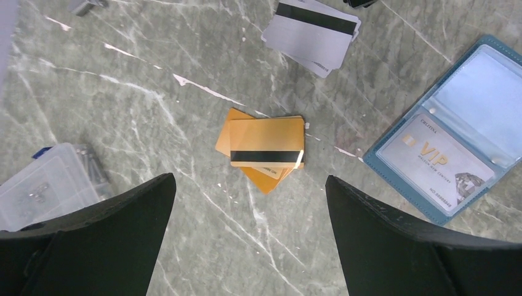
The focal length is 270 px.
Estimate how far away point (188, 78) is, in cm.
32.5
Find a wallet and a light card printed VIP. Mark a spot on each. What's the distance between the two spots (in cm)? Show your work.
Wallet: at (442, 155), depth ~ 25.4 cm
Light card printed VIP: at (426, 156), depth ~ 25.8 cm
Offset across the image ~ 1.3 cm
Depth offset = 25.8 - 25.4 = 0.4 cm
Straight-line distance = sqrt(offset across the image**2 + depth offset**2) = sqrt(1.3**2 + 0.4**2) = 1.4 cm
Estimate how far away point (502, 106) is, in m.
0.235
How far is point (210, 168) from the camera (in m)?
0.330
